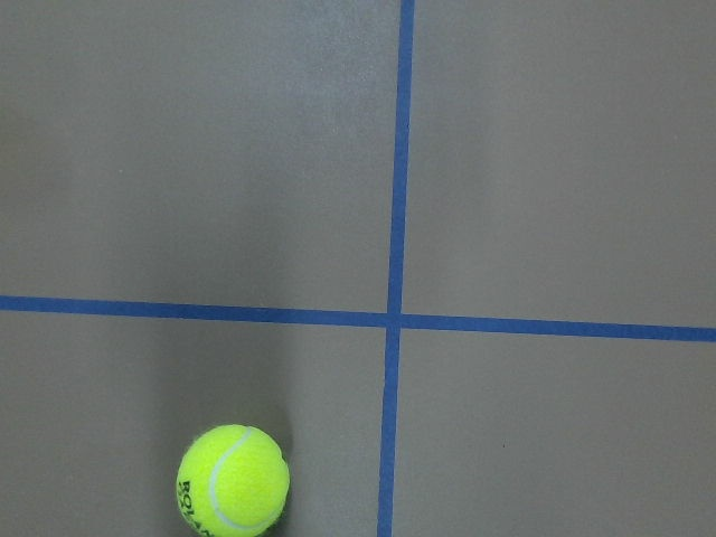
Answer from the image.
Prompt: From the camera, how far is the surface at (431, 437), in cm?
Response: 36.9cm

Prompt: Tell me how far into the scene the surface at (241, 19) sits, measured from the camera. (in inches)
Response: 15.1in

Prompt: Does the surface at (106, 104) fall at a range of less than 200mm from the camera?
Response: Nope

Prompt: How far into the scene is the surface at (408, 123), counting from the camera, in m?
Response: 0.383m

